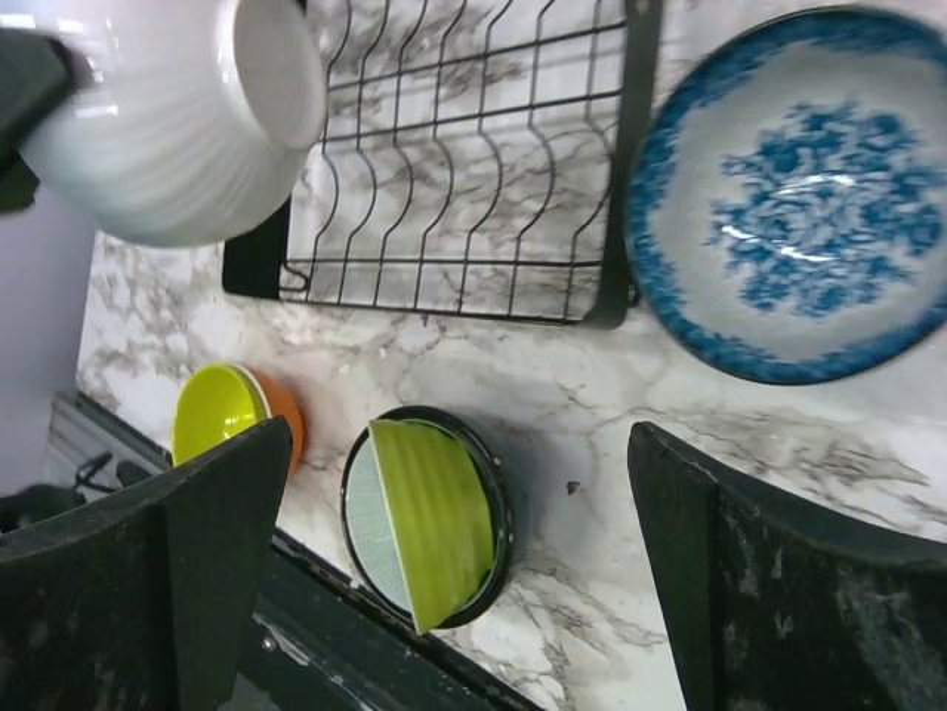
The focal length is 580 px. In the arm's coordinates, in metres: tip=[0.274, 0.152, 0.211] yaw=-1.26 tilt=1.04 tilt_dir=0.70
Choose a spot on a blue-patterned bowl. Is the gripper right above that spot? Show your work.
Blue-patterned bowl: at (787, 199)
Going straight down, the gripper lands at: (671, 410)
Error right in the image ≈ 0.066 m
Error up in the image ≈ 0.086 m
Image right, in the arm's axes = (cos(yaw), sin(yaw)) = (cos(-1.26), sin(-1.26)) = (0.306, -0.952)
Image up, in the arm's axes = (-sin(yaw), cos(yaw)) = (0.952, 0.306)
Move = error right · image right + error up · image up = 0.066 · (0.306, -0.952) + 0.086 · (0.952, 0.306) = (0.102, -0.037) m
Target = tip + move = (0.274, 0.152) + (0.102, -0.037) = (0.376, 0.115) m
Length of the move = √(0.102² + (-0.037)²) = 0.109 m
Lined up (within 0.02 m)? 0.109 ≥ 0.02, so no
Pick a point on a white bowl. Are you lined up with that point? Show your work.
White bowl: at (193, 122)
Going straight down, the gripper lands at: (671, 410)
Error right in the image ≈ -0.080 m
Error up in the image ≈ 0.096 m
Image right, in the arm's axes = (cos(yaw), sin(yaw)) = (cos(-1.26), sin(-1.26)) = (0.306, -0.952)
Image up, in the arm's axes = (-sin(yaw), cos(yaw)) = (0.952, 0.306)
Move = error right · image right + error up · image up = -0.080 · (0.306, -0.952) + 0.096 · (0.952, 0.306) = (0.067, 0.106) m
Target = tip + move = (0.274, 0.152) + (0.067, 0.106) = (0.341, 0.258) m
Length of the move = √(0.067² + 0.106²) = 0.125 m
Lined up (within 0.02 m)? 0.125 ≥ 0.02, so no
